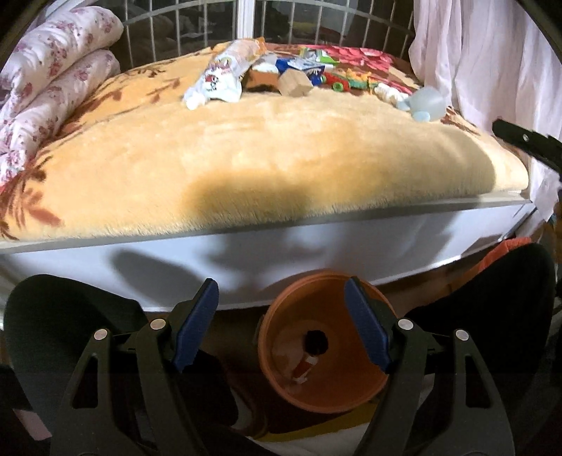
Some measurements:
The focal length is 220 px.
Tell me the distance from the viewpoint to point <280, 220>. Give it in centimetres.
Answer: 17.7
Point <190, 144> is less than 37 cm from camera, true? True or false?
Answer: True.
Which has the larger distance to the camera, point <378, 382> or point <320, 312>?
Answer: point <320, 312>
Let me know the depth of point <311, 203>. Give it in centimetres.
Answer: 16.9
